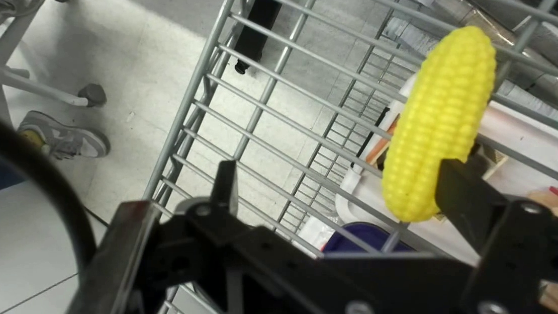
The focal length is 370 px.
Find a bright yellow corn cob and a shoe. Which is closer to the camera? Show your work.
Bright yellow corn cob: pixel (436, 131), depth ≈ 15.8 cm
Shoe: pixel (71, 141), depth ≈ 118.7 cm
Depths: 15.8 < 118.7
Closer: bright yellow corn cob
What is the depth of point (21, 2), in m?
1.106
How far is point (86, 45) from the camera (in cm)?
122.3
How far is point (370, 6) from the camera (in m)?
0.878
